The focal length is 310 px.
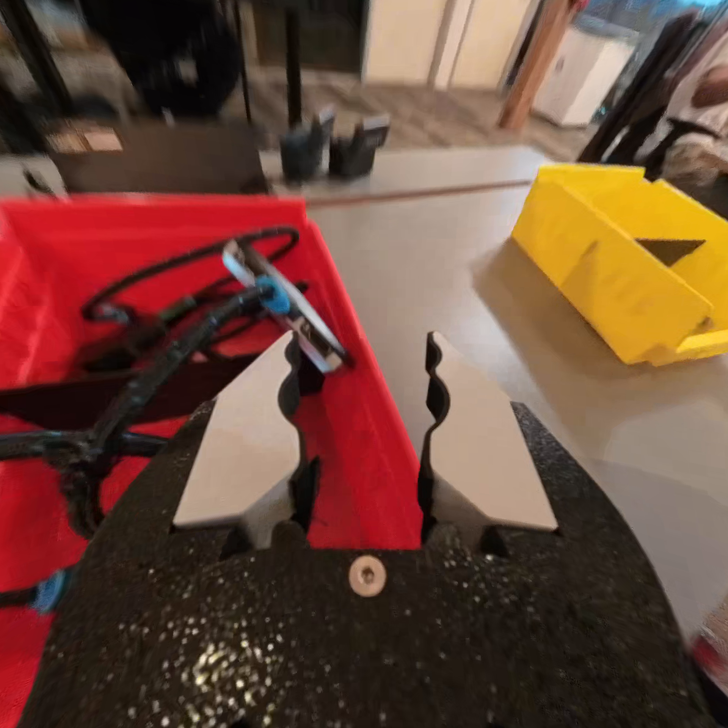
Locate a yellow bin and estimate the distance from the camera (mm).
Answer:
(614, 283), 357 mm

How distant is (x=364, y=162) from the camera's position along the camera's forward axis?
51.0cm

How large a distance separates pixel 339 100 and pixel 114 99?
6.011 ft

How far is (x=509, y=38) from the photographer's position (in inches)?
147.50

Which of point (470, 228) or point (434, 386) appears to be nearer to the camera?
point (434, 386)

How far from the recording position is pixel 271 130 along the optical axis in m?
2.286

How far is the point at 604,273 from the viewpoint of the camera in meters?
0.365

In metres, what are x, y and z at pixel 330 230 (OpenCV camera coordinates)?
(-0.047, -0.188, 0.429)

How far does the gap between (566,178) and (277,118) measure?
2779 millimetres

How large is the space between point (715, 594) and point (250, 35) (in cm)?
436.3

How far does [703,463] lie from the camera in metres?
0.304

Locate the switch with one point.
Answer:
[283,311]

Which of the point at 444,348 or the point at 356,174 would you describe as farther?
the point at 356,174

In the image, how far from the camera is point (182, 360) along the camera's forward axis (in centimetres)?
9.3

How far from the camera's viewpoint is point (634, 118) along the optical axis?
1.537 metres

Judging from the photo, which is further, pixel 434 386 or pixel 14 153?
pixel 14 153

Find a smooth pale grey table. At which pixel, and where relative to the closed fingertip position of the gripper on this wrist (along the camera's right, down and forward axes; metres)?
(453,275), offset (0.121, -0.104, 0.262)

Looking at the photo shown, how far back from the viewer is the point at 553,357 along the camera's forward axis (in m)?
0.354

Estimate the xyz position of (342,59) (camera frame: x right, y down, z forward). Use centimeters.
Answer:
(-22.5, -319.1, 320.3)

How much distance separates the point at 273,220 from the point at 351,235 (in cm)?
18.5
